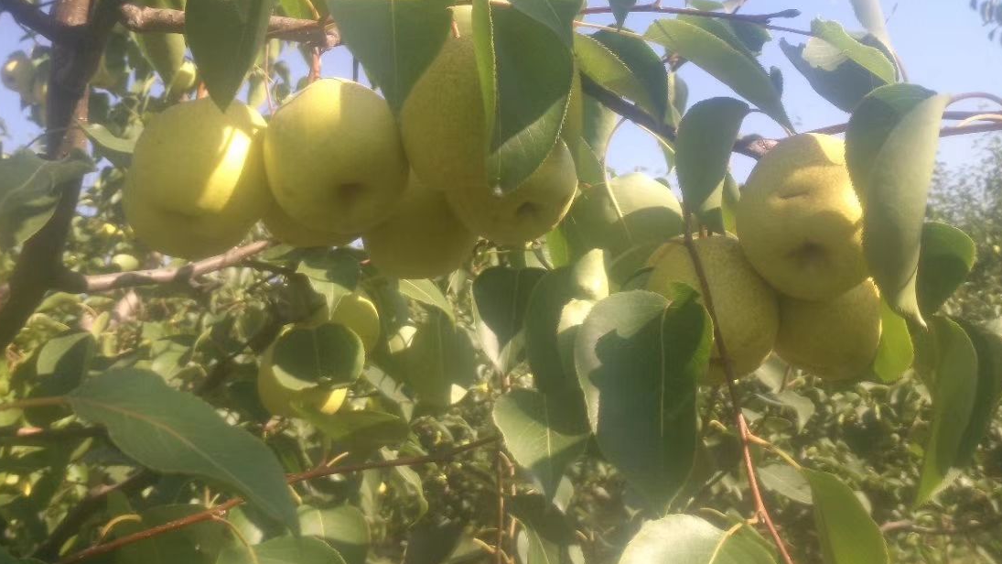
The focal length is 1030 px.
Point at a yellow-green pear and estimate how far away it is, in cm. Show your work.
Pixel: (447, 113)
Opposite edges: (441, 189), (457, 8)
Size in pixels = sqrt((457 - 441)^2 + (189 - 8)^2) = 182 px
Actual size ≈ 8.7 cm
Depth = focal length * actual size / size in pixels = 1030 * 8.7 / 182 = 49.2 cm
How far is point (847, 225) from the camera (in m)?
0.54
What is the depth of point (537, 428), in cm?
56.5
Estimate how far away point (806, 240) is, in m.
0.55
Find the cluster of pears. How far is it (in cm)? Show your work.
Pixel: (340, 174)
Opposite edges: (127, 178), (574, 170)
Size in pixels = sqrt((574 - 127)^2 + (178 - 170)^2) = 447 px
Actual size ≈ 23.4 cm
Depth = focal length * actual size / size in pixels = 1030 * 23.4 / 447 = 53.9 cm
